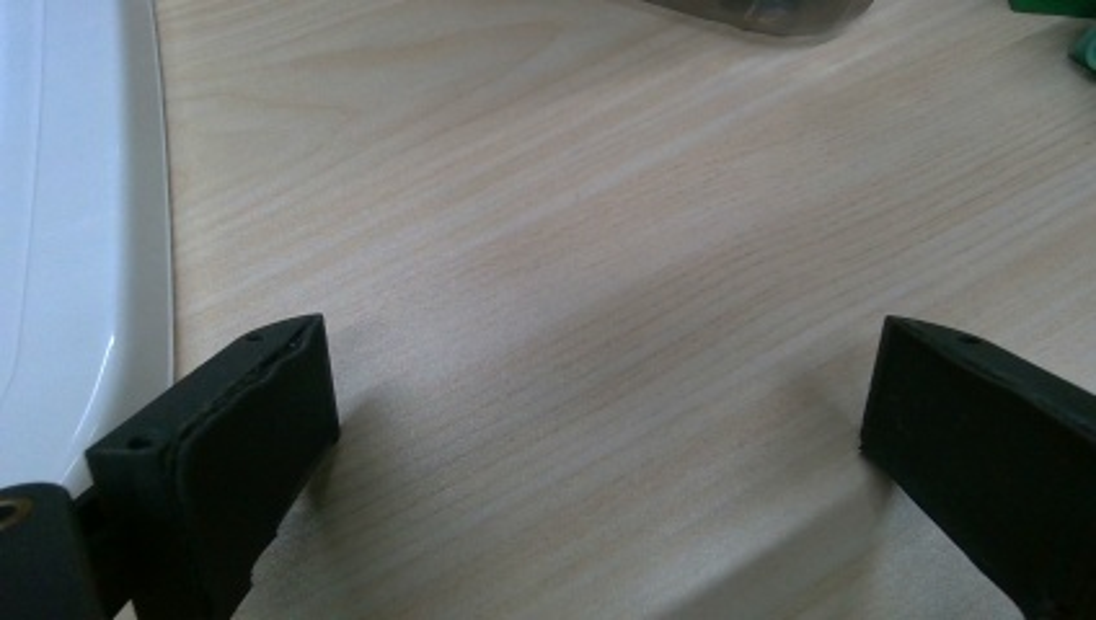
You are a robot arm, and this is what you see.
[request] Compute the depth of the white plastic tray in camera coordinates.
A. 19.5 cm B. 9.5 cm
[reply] B. 9.5 cm
